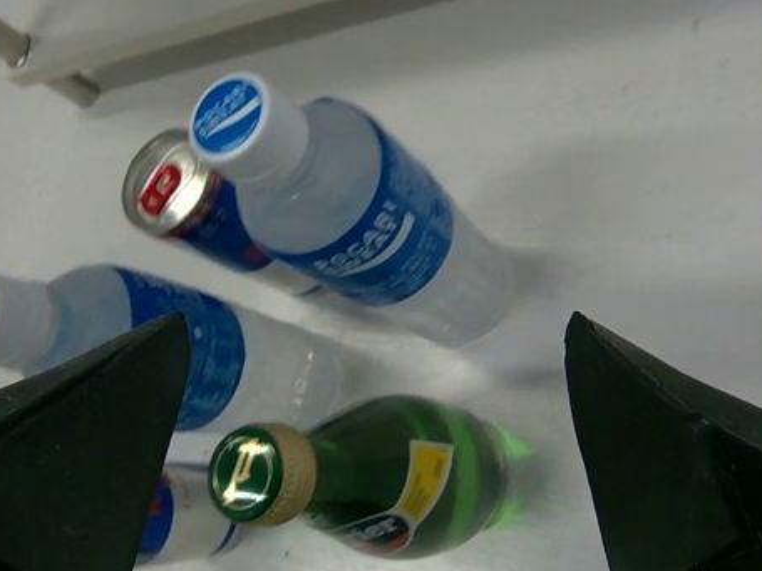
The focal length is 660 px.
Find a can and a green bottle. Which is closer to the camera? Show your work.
Can: at (176, 200), depth ≈ 29.4 cm
Green bottle: at (401, 476), depth ≈ 22.3 cm
Depths: 22.3 < 29.4
Closer to the camera: green bottle
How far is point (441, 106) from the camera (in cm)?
40.9
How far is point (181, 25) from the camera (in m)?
0.433
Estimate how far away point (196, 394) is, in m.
0.274
